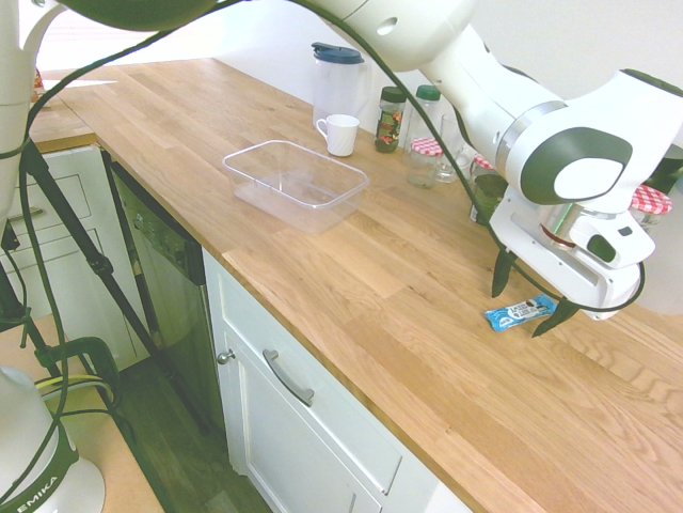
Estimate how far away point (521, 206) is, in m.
0.55
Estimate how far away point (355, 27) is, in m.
0.27
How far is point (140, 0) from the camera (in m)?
0.17
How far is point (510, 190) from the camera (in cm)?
58.0
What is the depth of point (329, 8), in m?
0.27
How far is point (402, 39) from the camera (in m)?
0.27
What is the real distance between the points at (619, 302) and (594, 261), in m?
0.06
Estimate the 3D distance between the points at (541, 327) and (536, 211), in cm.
16.5
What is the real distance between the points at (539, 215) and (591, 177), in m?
0.12
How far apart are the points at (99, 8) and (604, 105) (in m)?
0.40
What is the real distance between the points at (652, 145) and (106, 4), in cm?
45.8
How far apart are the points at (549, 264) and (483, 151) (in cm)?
18.4
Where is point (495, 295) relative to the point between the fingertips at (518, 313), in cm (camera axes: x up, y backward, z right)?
2.5, -1.8, -2.7
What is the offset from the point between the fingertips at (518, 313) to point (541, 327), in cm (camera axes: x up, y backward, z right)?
-1.3, 4.6, 1.3
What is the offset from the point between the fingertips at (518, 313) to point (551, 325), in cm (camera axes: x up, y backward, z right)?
-0.7, 6.1, 1.9
